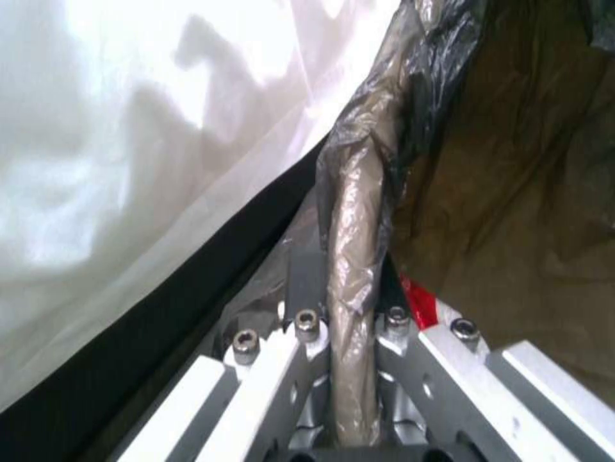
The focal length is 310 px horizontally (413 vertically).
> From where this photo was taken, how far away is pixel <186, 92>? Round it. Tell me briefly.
Somewhere near 21cm.
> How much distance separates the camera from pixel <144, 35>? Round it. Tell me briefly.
18cm or so.
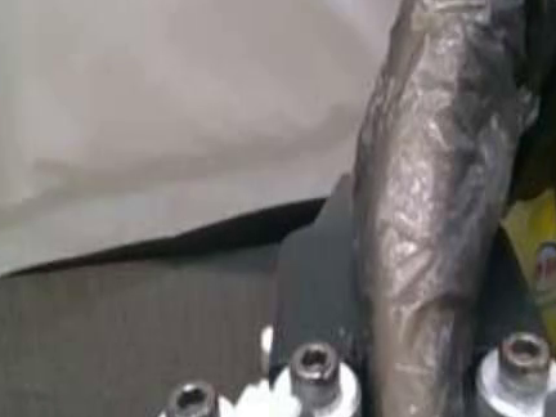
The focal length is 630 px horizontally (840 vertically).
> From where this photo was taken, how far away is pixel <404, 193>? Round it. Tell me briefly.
Somewhere near 11cm.
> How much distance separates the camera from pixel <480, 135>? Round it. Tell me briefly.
11cm or so.
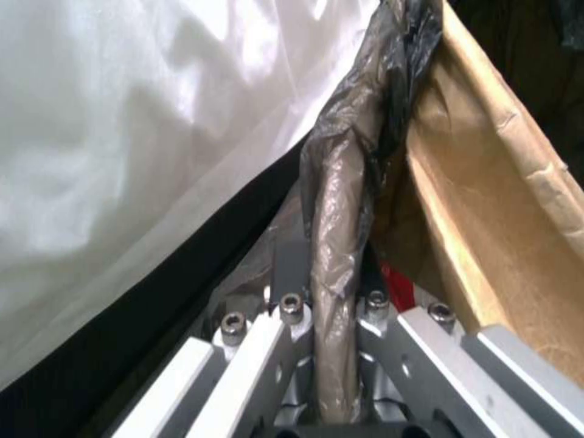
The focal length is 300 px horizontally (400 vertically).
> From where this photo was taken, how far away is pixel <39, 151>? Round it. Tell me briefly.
Somewhere near 16cm.
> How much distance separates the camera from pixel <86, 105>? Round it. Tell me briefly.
17cm or so.
